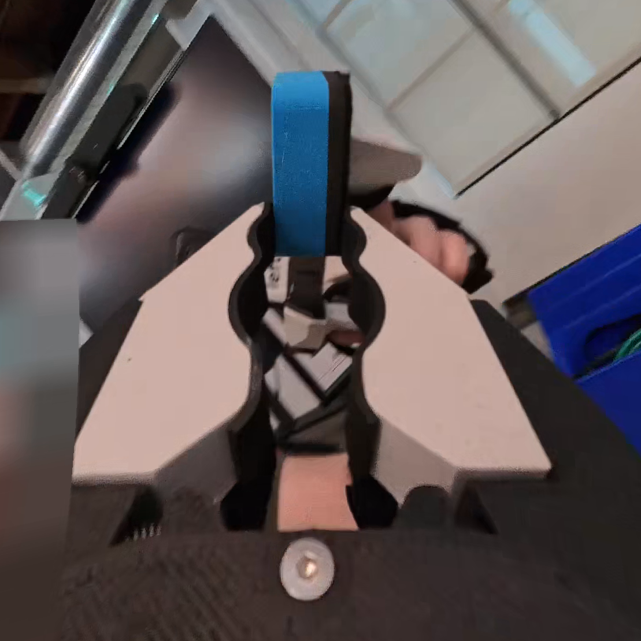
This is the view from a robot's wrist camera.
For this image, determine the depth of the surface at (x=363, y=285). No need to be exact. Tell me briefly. That's 4 in.
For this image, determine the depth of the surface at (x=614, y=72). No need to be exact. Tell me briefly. That's 88 in.
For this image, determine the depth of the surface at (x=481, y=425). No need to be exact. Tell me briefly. That's 3 in.
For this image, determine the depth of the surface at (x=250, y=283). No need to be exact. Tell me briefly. That's 4 in.
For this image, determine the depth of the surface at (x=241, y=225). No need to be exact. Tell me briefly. That's 5 in.
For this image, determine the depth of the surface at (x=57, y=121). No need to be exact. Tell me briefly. That's 111 in.
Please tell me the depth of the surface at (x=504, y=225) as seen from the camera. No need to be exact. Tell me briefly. The depth is 109 in.
